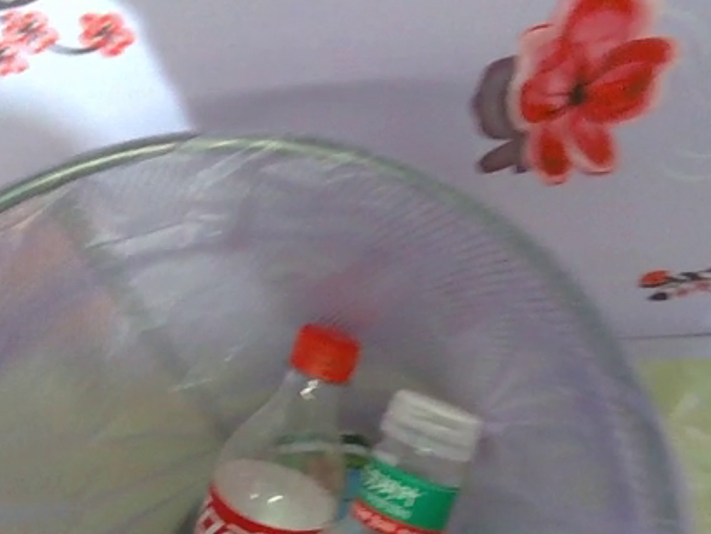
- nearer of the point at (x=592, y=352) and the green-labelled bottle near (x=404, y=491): The point at (x=592, y=352).
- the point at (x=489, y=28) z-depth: 11.7 in.
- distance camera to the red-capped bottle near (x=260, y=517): 11.2 in.
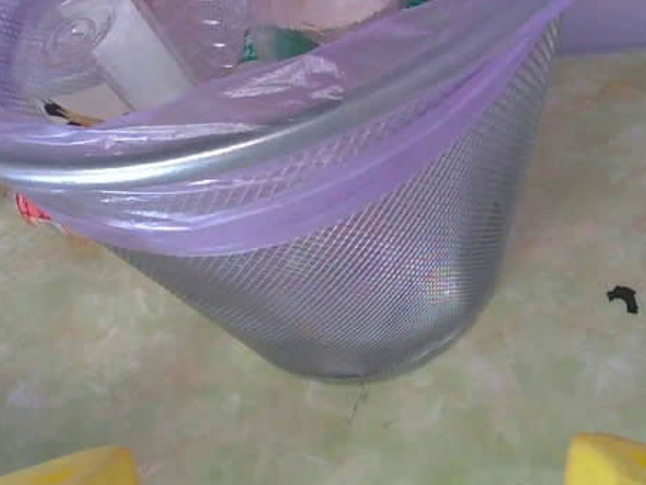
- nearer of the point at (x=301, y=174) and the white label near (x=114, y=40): The point at (x=301, y=174).
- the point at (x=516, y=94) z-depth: 7.1 in.
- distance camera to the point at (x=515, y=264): 15.2 in.
